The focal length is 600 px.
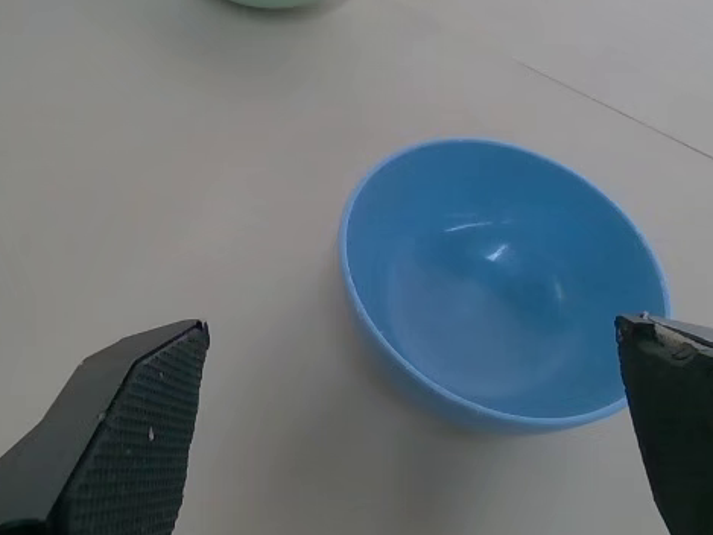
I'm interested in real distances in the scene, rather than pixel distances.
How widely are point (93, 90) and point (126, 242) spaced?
106mm

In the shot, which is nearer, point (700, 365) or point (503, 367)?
point (700, 365)

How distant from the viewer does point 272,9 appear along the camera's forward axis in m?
0.385

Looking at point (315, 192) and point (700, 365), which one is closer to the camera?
point (700, 365)

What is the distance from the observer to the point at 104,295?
0.249 metres

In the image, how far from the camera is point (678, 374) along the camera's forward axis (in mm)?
81

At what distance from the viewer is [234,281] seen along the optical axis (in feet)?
0.863

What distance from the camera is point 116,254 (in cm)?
26.1

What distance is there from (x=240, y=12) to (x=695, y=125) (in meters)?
0.308

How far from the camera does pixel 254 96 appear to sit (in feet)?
1.103

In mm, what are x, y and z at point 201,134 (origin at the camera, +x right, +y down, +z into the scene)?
(-80, -69, 312)

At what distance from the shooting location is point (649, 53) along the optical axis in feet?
1.453

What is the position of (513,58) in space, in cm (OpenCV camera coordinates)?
(10.6, -14.2, 40.5)

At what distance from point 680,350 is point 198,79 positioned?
31.0cm

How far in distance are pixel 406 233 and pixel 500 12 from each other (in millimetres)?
258

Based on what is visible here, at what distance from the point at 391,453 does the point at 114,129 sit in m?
0.210

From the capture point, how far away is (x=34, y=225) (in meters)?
0.264

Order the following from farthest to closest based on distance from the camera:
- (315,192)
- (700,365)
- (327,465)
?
(315,192) → (327,465) → (700,365)

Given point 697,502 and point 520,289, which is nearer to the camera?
point 697,502

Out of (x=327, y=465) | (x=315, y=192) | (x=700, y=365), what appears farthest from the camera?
(x=315, y=192)

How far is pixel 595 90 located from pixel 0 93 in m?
0.357

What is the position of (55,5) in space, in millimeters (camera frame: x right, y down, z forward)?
(-180, -157, 356)

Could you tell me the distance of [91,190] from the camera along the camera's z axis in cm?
28.0
